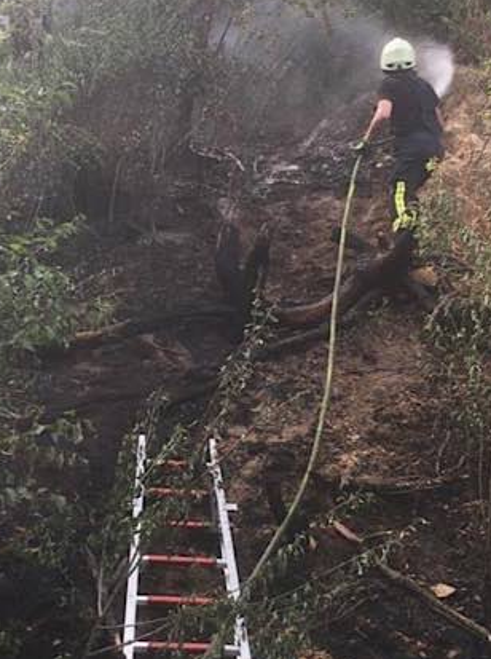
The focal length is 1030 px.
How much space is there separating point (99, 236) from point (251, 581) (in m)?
5.22

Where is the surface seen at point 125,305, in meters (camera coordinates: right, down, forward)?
(-0.81, -0.16, 6.89)

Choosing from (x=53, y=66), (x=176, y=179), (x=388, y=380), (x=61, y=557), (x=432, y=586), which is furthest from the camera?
(x=176, y=179)

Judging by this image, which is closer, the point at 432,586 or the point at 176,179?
the point at 432,586

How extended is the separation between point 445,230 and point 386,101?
162 cm

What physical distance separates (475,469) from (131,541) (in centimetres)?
192

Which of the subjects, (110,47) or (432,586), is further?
(110,47)

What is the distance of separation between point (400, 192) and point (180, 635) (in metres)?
3.81

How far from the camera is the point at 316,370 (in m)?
6.02

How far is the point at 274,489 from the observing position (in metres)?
4.97

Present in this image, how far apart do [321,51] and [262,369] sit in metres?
6.02

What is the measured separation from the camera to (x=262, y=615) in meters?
3.18

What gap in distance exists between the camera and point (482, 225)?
16.5 ft

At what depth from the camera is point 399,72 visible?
702 cm

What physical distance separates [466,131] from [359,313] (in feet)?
8.47

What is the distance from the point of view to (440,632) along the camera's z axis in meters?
4.19

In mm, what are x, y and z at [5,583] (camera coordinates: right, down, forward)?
(-1019, 1076, 4341)

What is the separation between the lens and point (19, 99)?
3.70m

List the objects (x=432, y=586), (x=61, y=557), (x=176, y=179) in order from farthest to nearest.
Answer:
1. (x=176, y=179)
2. (x=432, y=586)
3. (x=61, y=557)

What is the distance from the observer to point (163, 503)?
3519mm

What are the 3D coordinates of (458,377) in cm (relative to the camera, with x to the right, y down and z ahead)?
(98, 22, 481)

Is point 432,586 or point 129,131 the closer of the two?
point 432,586

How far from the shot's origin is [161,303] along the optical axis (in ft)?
22.9
